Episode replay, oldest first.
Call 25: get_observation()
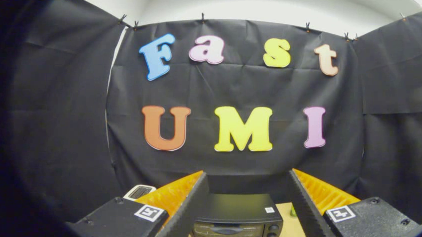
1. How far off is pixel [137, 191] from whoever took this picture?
about 64.0 cm
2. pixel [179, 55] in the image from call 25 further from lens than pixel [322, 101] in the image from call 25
yes
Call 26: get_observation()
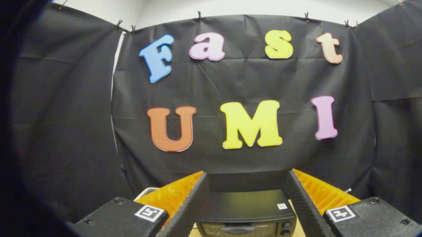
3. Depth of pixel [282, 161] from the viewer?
about 82.7 cm
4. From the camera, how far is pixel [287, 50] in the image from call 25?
about 93.9 cm
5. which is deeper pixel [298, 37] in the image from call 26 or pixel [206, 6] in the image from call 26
pixel [206, 6] in the image from call 26
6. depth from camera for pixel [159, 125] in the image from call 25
about 96.1 cm
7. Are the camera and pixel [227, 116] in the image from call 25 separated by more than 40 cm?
yes
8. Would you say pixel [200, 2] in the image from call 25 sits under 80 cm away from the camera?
no
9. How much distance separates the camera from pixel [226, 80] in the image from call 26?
about 93.0 cm
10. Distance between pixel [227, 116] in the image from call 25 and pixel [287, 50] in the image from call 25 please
about 68.3 cm
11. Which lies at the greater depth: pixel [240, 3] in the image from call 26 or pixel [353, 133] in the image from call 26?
pixel [240, 3] in the image from call 26
